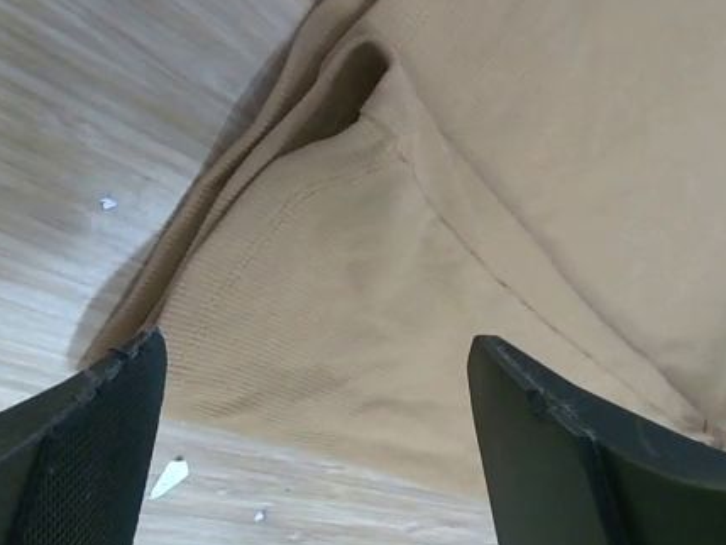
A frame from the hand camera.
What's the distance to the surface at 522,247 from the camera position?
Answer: 259mm
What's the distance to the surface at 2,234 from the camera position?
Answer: 152mm
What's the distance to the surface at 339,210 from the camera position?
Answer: 203mm
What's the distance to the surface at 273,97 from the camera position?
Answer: 174mm
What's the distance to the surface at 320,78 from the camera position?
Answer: 177mm
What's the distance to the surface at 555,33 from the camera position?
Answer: 219mm
